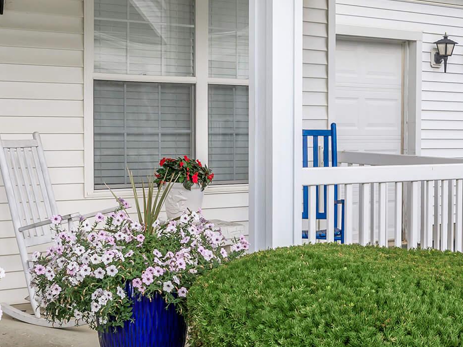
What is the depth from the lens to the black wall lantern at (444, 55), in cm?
889.1
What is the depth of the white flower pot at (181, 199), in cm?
544.5
